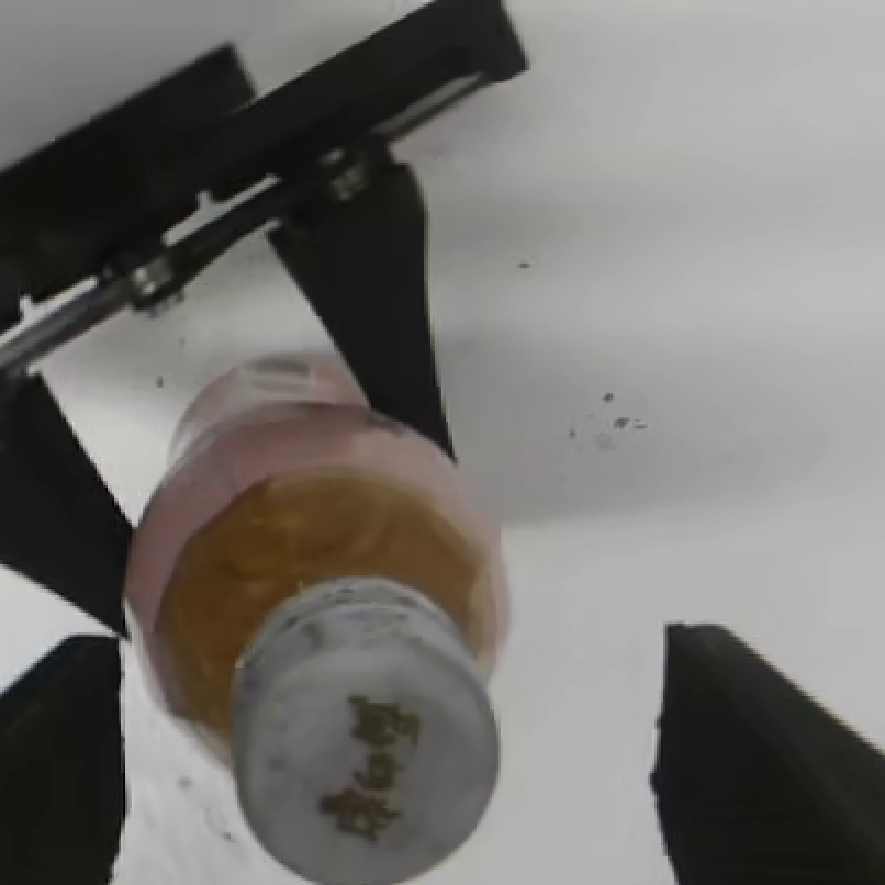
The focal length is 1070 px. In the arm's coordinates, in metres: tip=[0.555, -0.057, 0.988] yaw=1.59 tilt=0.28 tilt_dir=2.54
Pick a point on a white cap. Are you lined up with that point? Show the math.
White cap: pixel (365, 749)
Spot straight below the gripper: (401, 711)
Gap right in the image ≈ -0.004 m
Gap up in the image ≈ -0.004 m
Image right, in the arm's axes = (cos(yaw), sin(yaw)) = (cos(1.59), sin(1.59)) = (-0.019, 1.000)
Image up, in the arm's axes = (-sin(yaw), cos(yaw)) = (-1.000, -0.019)
Move = gap right × image right + gap up × image up = -0.004 × (-0.019, 1.000) + (-0.004) × (-1.000, -0.019) = (0.004, -0.004) m
New position = tip + move = (0.555, -0.057) + (0.004, -0.004) = (0.559, -0.061) m
Distance to move = √(0.004² + (-0.004)²) = 0.006 m
Lined up (within 0.02 m)? 0.006 < 0.02, so yes
